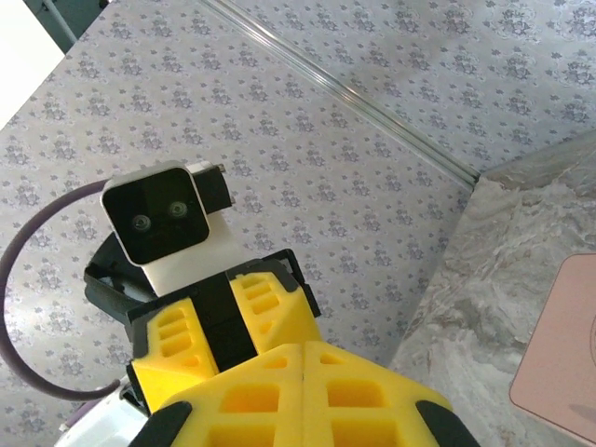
Input: Which is closer to the camera if you compare the spot at [547, 329] and the spot at [234, 104]? Reply in plain English.
Output: Closer: the spot at [547, 329]
Input: depth of the spot at [533, 346]
Reply in plain English.
Output: Looks like 37.4 cm.
Input: Report the depth value at the spot at [83, 173]. Reply in plain English.
Output: That's 74.2 cm.
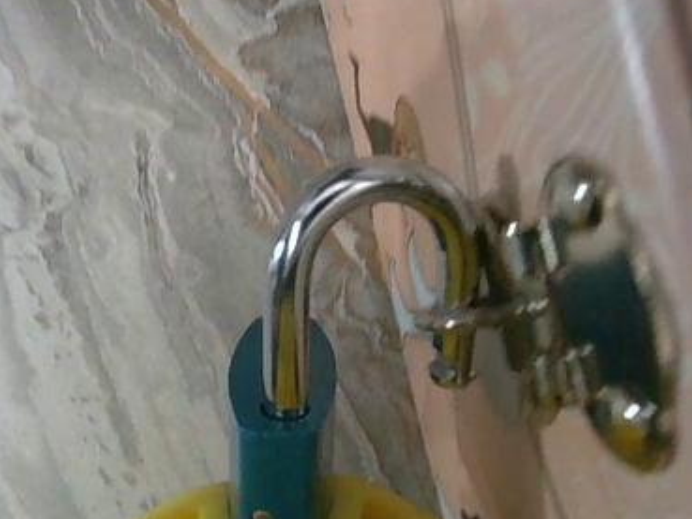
Input: Which is closer to the camera if you compare the spot at [21, 53] and the spot at [293, 281]? Reply in plain English.
Output: Closer: the spot at [293, 281]
Input: depth of the spot at [100, 484]
Reply in plain English.
Output: Looks like 11.8 cm.
Input: Report the depth value at the spot at [524, 266]. Reply in plain English.
Output: That's 7.1 cm.
